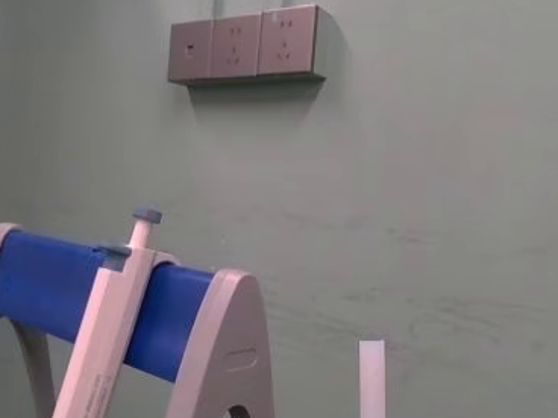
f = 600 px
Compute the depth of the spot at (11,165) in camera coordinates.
1.230 m

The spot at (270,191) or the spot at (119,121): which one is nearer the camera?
The spot at (270,191)

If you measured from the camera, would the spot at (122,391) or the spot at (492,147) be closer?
The spot at (492,147)

